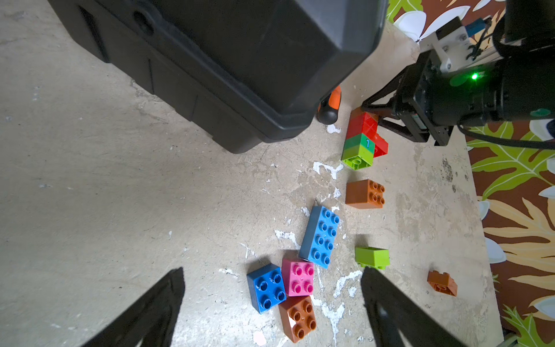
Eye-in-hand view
sideways offset the long blue brick @ column 321, row 236 vs gripper
In inches, please.
Answer: right by 2.2
What would it take, sideways and vertically, for the arm to point at the tipped brown brick @ column 442, row 282? In inches, please.
Answer: right by 11.6, down by 9.1
How far forward along the approach axis does the lime brick @ column 372, row 256 sit relative to the gripper's fingertips? In inches, please.
Answer: 4.8
Project the fingertip-to-long blue brick @ column 321, row 236 vector onto the approach axis: how long is it? In inches, please.
Answer: 4.6
How far apart are the jaw tips and the pink brick @ column 297, row 278? In inches, please.
Answer: 5.3
How much more must the gripper move forward for its fingers to be level with the tipped brown brick @ column 442, row 282? In inches, please.
Answer: 6.2
The lime brick @ column 372, row 256, relative to the gripper: left side or right side?
Answer: right
